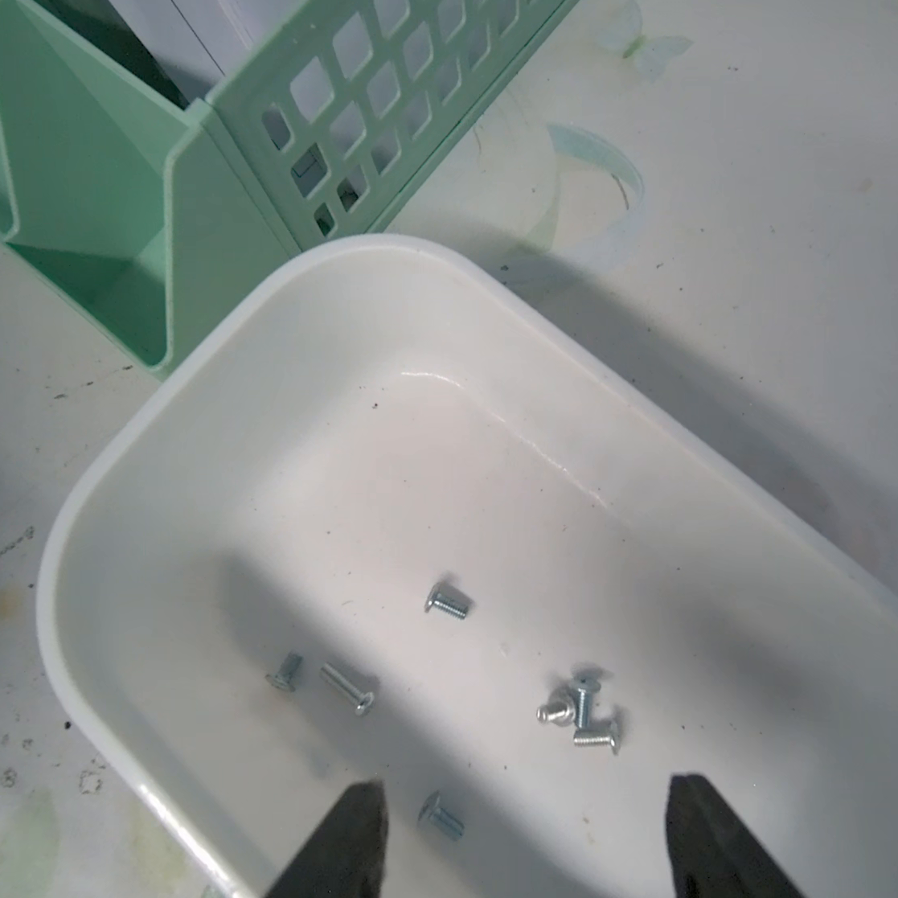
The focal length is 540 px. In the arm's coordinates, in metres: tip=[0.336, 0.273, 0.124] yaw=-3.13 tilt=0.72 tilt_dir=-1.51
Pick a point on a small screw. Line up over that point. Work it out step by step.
Small screw: pixel (432, 813)
Where the gripper would land: (522, 712)
Offset right in the picture ≈ -0.032 m
Offset up in the picture ≈ -0.033 m
Picture right, in the arm's axes = (cos(yaw), sin(yaw)) = (cos(-3.13), sin(-3.13)) = (-1.000, -0.012)
Picture up, in the arm's axes = (-sin(yaw), cos(yaw)) = (0.012, -1.000)
Move = offset right * picture right + offset up * picture up = -0.032 * (-1.000, -0.012) + (-0.033) * (0.012, -1.000) = (0.032, 0.033) m
New position = tip + move = (0.336, 0.273) + (0.032, 0.033) = (0.368, 0.306) m
Length of the move = sqrt(0.032^2 + 0.033^2) = 0.046 m
Lined up already (within 0.02 m)? 0.046 >= 0.02, so no
